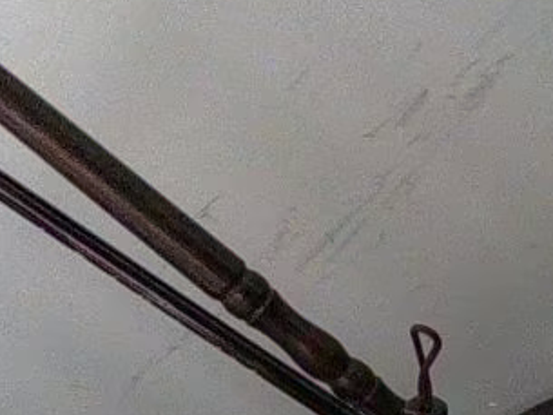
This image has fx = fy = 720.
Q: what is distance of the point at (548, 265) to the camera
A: Roughly 348 mm from the viewpoint.
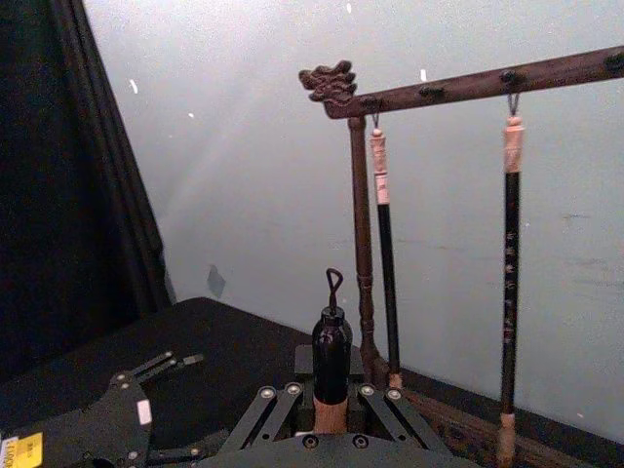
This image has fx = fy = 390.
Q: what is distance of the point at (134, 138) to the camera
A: Roughly 829 mm from the viewpoint.
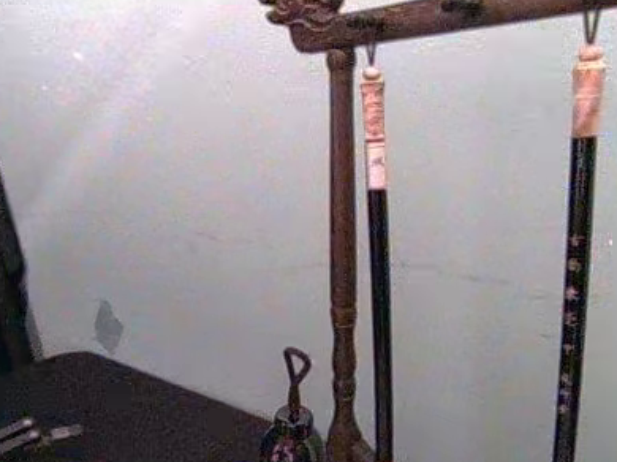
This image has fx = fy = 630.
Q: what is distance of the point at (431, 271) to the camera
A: Roughly 462 mm from the viewpoint.
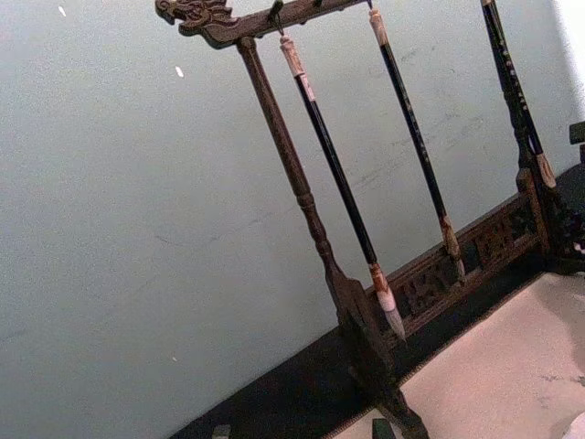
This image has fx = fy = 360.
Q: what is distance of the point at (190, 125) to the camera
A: Roughly 393 mm from the viewpoint.
